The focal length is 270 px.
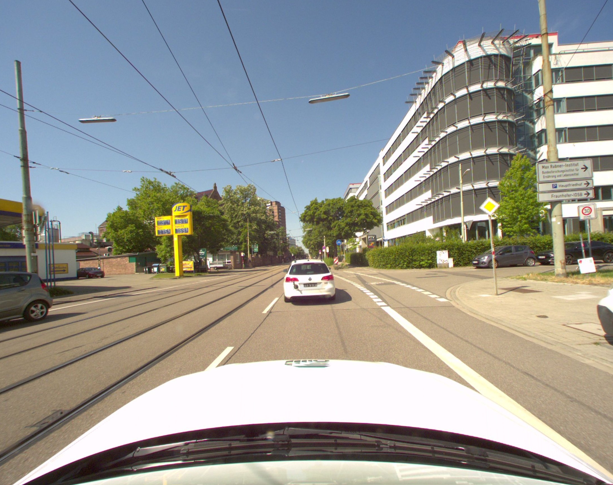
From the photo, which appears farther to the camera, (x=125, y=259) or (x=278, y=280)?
(x=125, y=259)

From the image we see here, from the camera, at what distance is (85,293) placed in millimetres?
16844

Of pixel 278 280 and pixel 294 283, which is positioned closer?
pixel 294 283

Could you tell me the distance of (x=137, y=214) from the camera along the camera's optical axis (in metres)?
47.1

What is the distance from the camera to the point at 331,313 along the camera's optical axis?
7.19 meters

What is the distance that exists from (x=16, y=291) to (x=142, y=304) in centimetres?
373

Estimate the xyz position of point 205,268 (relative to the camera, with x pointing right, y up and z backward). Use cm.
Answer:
(-1459, -371, -3886)

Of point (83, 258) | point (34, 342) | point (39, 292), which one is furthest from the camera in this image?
point (83, 258)

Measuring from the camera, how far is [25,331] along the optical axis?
6.85m

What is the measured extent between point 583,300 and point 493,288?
579 centimetres

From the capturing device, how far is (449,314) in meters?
6.66

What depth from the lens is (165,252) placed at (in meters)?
34.3

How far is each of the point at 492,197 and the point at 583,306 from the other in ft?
86.3

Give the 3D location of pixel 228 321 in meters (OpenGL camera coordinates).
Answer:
(-1.98, -1.98, -6.82)

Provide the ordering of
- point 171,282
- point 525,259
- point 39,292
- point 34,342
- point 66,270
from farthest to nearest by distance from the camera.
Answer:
1. point 66,270
2. point 171,282
3. point 525,259
4. point 39,292
5. point 34,342

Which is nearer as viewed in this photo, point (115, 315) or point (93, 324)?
point (93, 324)

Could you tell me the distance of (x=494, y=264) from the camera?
18552 millimetres

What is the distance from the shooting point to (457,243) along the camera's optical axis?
21872mm

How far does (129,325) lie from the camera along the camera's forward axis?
6822 millimetres

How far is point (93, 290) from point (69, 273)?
20215mm

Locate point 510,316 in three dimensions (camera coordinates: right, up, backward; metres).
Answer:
(4.56, -1.64, -6.05)

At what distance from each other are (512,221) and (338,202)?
17.8 m

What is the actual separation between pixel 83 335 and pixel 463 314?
9.03 meters
